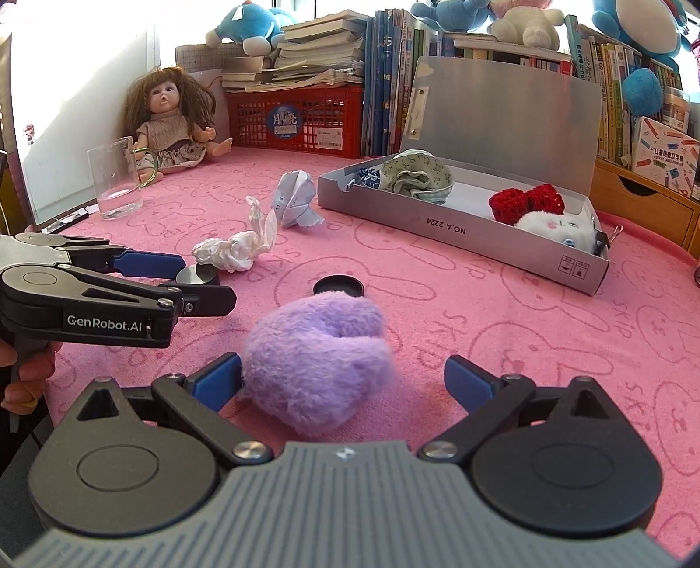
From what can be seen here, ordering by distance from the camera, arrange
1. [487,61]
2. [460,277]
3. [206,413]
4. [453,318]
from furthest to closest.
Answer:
[487,61] → [460,277] → [453,318] → [206,413]

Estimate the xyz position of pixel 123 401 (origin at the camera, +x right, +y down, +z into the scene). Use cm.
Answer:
(-5.7, 3.1, 6.4)

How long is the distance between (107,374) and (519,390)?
0.206 metres

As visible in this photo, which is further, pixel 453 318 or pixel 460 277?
pixel 460 277

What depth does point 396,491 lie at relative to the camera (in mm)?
45

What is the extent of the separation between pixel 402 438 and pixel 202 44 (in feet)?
2.819

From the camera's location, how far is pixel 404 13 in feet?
1.368

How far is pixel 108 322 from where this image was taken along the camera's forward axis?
10.6 cm

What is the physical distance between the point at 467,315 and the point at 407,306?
41mm

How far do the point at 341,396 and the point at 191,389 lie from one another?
1.98 inches

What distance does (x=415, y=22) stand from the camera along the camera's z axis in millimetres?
440

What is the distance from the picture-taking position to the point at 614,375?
150 millimetres

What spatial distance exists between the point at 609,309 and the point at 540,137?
30.5 cm

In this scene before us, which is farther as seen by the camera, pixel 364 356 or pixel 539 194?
pixel 539 194

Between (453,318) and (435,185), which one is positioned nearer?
(453,318)

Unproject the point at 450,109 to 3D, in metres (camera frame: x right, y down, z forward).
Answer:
(0.166, -0.272, 0.453)

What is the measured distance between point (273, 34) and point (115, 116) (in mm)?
383

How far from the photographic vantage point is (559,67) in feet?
1.134

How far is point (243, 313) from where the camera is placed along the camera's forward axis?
0.203 meters

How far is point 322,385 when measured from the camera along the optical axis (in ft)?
0.355

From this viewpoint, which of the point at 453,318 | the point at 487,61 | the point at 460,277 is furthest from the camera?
the point at 487,61

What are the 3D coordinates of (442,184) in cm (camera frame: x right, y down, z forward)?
(9.6, -9.4, 30.8)

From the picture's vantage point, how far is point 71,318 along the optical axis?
94 millimetres
